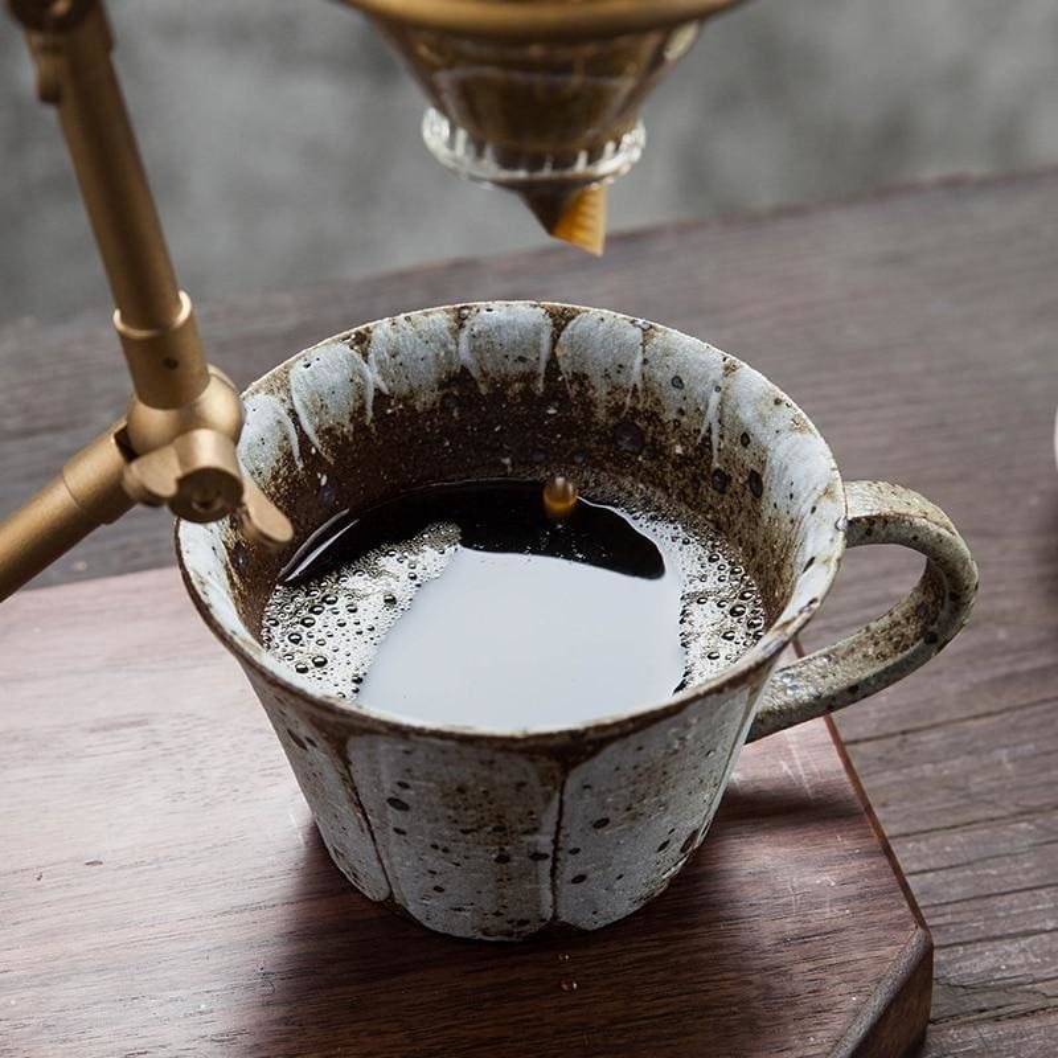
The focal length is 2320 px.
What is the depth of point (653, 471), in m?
0.375
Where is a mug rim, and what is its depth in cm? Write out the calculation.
Pixel: (560, 733)
Edge pixels: (205, 616), (835, 574)
Span in the image = √((835 - 205)² + (616 - 574)²) = 631 px
Real span ≈ 8.1 cm
Depth = focal length · real span / span in the image = 2320 · 8.1 / 631 = 29.8 cm
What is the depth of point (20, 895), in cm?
35.3
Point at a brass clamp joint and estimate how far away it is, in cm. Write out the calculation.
Pixel: (199, 463)
Edge pixels: (132, 397), (281, 545)
Span in the image = √((281 - 132)² + (545 - 397)²) = 210 px
Real span ≈ 2.6 cm
Depth = focal length · real span / span in the image = 2320 · 2.6 / 210 = 28.7 cm
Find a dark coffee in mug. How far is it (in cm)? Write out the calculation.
Pixel: (511, 606)
Edge pixels: (265, 610), (761, 602)
Span in the image = √((761 - 265)² + (610 - 602)²) = 496 px
Real span ≈ 7.9 cm
Depth = focal length · real span / span in the image = 2320 · 7.9 / 496 = 37.0 cm
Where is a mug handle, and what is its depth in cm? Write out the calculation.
Pixel: (890, 630)
Edge pixels: (750, 741), (946, 516)
Span in the image = √((946 - 750)² + (741 - 516)²) = 298 px
Real span ≈ 4.5 cm
Depth = focal length · real span / span in the image = 2320 · 4.5 / 298 = 35.0 cm
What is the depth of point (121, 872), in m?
0.355
